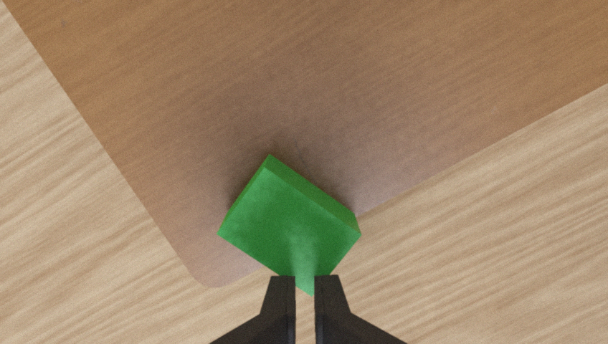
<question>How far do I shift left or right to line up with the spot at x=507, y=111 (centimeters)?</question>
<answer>right by 7.7</answer>
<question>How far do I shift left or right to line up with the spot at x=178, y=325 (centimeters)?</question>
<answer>left by 5.4</answer>
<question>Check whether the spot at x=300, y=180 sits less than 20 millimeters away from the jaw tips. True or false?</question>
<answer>False.</answer>
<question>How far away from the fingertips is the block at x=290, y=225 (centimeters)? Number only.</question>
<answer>2.7</answer>
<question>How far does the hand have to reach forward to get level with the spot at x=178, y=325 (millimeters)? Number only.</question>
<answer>27</answer>
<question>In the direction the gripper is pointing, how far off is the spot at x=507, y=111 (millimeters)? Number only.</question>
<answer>27</answer>
